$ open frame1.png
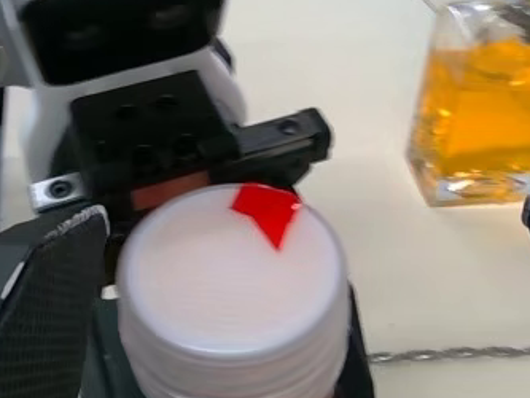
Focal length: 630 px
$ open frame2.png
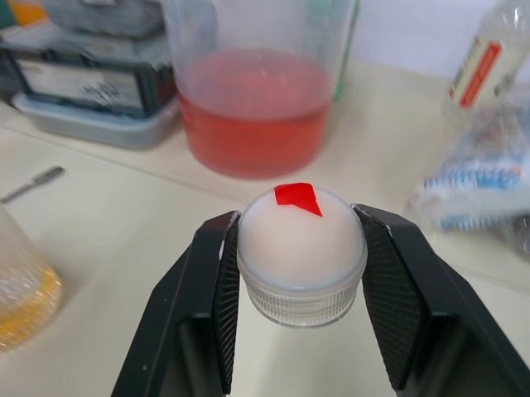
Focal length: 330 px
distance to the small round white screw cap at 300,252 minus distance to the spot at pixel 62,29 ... -281 millimeters
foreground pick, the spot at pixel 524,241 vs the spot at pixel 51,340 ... the spot at pixel 51,340
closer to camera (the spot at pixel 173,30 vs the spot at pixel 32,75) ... the spot at pixel 173,30
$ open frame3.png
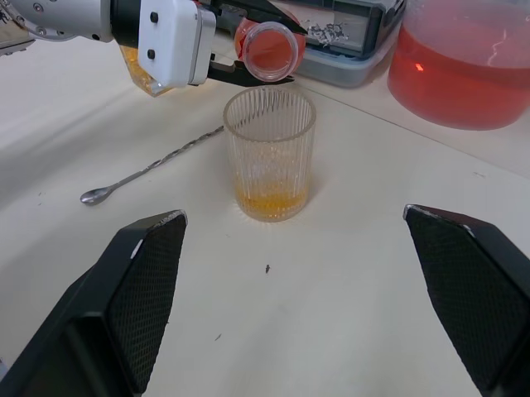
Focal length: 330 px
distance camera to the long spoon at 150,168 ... 325 millimeters
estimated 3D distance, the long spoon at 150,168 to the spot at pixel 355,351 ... 245 millimeters
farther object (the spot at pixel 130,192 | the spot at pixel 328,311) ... the spot at pixel 130,192
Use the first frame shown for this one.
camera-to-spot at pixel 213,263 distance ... 108 millimeters
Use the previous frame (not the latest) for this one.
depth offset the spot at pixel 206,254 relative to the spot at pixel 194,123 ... -241 millimeters
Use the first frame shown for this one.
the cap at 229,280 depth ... 105 millimeters
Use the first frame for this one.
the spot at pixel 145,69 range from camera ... 149 millimeters
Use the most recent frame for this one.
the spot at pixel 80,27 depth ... 229 millimeters
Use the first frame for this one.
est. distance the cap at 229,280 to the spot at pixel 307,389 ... 22 millimeters
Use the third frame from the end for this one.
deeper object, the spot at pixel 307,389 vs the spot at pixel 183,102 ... the spot at pixel 183,102
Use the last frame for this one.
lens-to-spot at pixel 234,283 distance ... 248 millimeters
